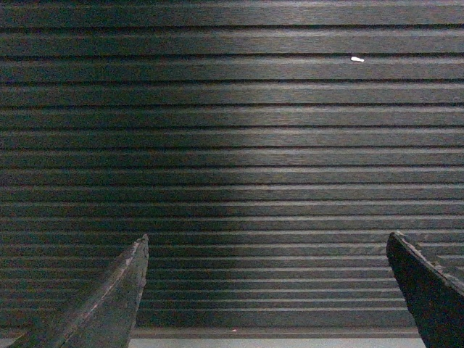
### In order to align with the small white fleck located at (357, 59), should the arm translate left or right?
The answer is right.

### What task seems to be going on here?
No clear task can be seen, as the gripper is just facing a dark ridged surface with nothing held.

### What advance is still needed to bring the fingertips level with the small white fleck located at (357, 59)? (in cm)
Around 21.2 cm forward.

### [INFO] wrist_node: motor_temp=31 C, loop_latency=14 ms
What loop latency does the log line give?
14 ms

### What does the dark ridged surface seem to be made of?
Possibly metal or plastic slats

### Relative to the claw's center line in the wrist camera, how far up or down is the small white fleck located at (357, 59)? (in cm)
Just 3.2 cm up.

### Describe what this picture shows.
A dark surface with horizontal ridges fills most of the view, with two dark gripper fingers at the lower corners, a pale strip along the bottom and a tiny white fleck near the upper right.

